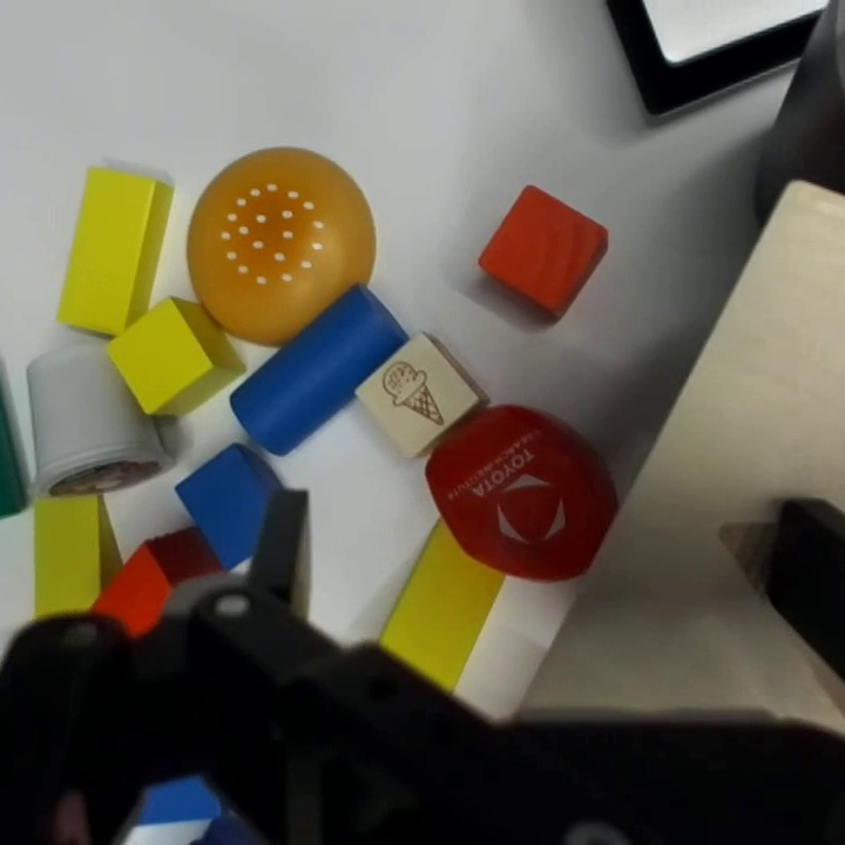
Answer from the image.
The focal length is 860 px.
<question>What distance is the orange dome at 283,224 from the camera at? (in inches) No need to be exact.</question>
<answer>about 11in</answer>
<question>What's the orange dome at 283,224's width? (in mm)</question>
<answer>about 67mm</answer>
